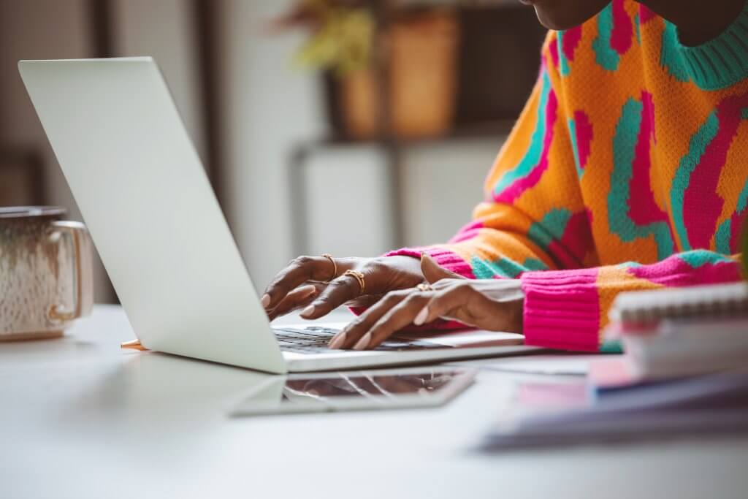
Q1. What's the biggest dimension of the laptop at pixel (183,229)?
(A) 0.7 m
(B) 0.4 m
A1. (B) 0.4 m

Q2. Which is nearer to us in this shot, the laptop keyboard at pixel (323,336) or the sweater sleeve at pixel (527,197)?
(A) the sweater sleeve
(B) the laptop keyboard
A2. (B) the laptop keyboard

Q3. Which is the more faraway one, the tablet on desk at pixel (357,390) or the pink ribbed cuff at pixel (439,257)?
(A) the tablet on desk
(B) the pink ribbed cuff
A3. (B) the pink ribbed cuff

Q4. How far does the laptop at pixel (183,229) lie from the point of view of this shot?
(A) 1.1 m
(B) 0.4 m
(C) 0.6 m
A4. (A) 1.1 m

